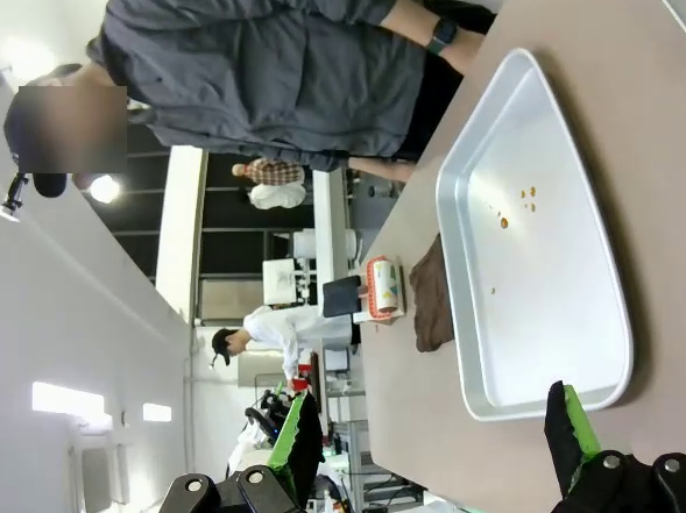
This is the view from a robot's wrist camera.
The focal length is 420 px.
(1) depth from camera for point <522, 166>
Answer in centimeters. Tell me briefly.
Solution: Measured from the camera, point <522, 166> is 42.9 centimetres away.
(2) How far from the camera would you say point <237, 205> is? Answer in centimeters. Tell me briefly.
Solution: Relative to the camera, point <237, 205> sits at a depth of 687.0 centimetres.
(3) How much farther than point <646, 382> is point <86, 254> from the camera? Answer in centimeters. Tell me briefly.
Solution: Subtracting the depth of point <646, 382> from that of point <86, 254> gives 261.8 centimetres.
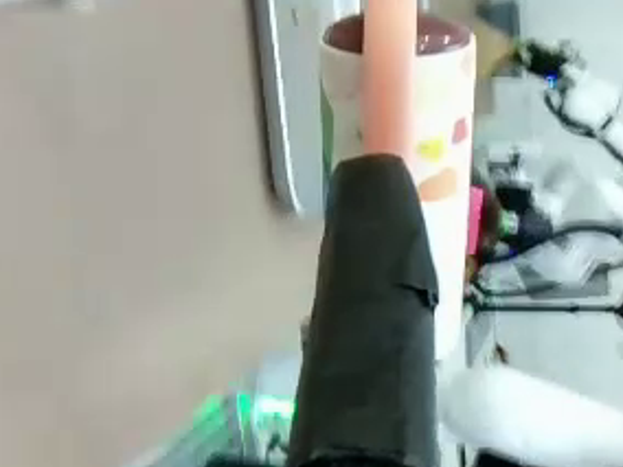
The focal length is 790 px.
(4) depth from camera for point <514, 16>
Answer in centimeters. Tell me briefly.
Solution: Measured from the camera, point <514, 16> is 285.9 centimetres away.
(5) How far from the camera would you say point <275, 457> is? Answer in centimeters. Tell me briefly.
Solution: Relative to the camera, point <275, 457> sits at a depth of 108.0 centimetres.
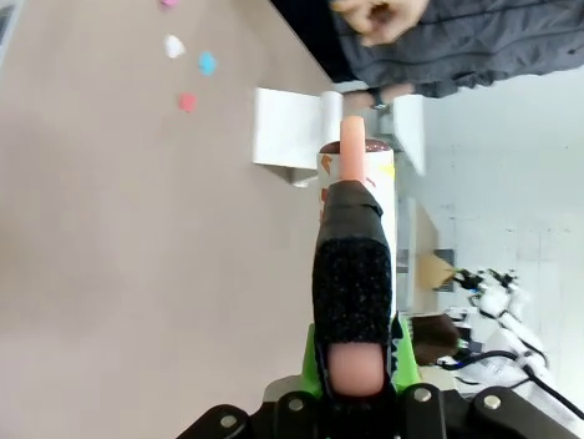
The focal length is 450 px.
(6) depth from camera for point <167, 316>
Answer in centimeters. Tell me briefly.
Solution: Measured from the camera, point <167, 316> is 41.1 centimetres away.
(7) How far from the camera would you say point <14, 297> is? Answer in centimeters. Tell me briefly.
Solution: Relative to the camera, point <14, 297> sits at a depth of 26.3 centimetres.
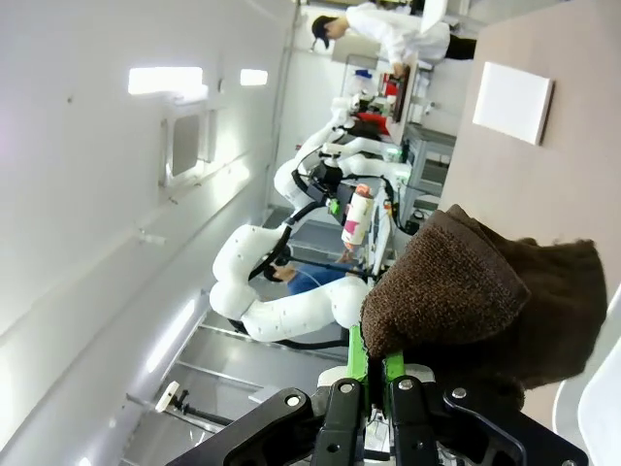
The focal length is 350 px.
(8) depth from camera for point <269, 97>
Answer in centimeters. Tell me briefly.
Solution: Measured from the camera, point <269, 97> is 495.7 centimetres away.
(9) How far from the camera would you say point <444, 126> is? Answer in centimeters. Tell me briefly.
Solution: Relative to the camera, point <444, 126> sits at a depth of 309.4 centimetres.
